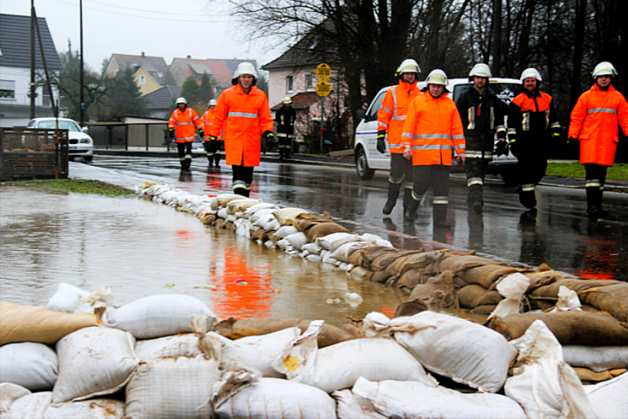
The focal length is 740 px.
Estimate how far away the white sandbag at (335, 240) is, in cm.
607.0
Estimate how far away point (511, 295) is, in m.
3.959
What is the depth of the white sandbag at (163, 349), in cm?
302.5
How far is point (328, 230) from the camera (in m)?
6.336
